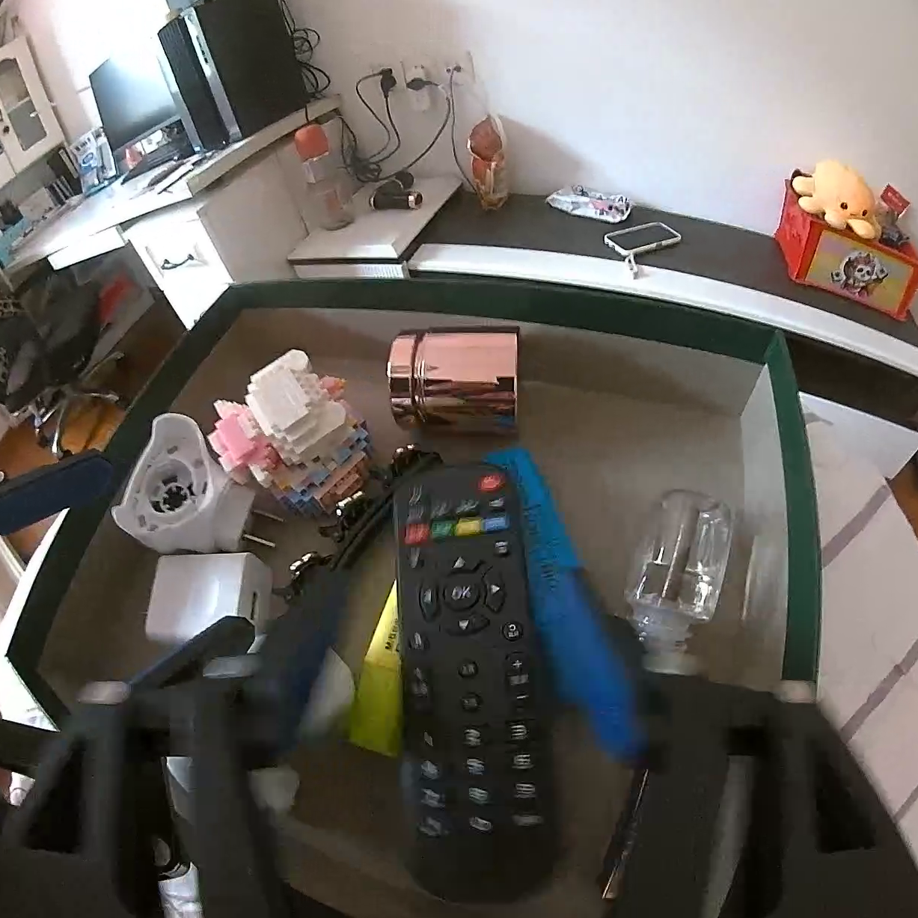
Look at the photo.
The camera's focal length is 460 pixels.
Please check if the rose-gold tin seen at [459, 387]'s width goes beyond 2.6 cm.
Yes.
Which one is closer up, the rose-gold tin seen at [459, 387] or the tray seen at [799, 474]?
The tray.
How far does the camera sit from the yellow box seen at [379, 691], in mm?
132 mm.
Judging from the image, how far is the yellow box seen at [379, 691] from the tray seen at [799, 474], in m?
0.15 m.
